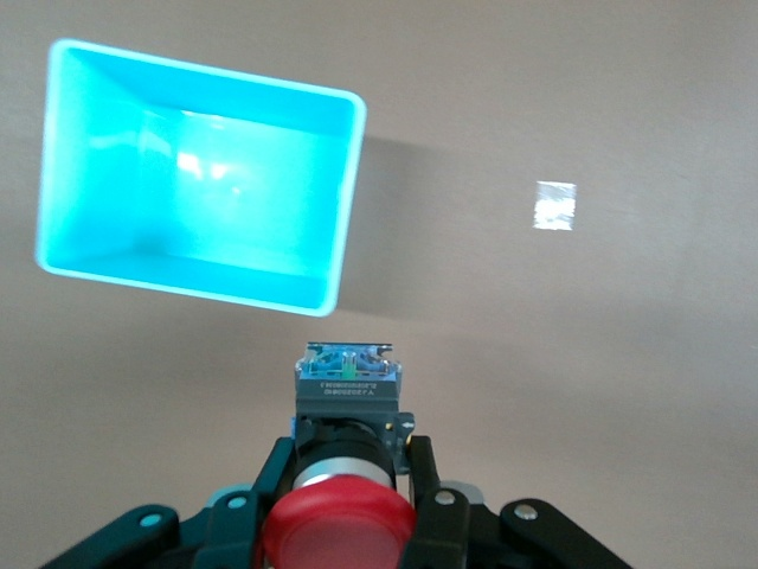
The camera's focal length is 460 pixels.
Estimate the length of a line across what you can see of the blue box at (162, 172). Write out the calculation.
True span ≈ 14.7 cm
Edges: (43, 153), (351, 203)
Span in the image = √((351 - 43)² + (203 - 153)²) = 312 px
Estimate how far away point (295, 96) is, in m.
0.224
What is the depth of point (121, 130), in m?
0.262
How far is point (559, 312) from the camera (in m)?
0.305
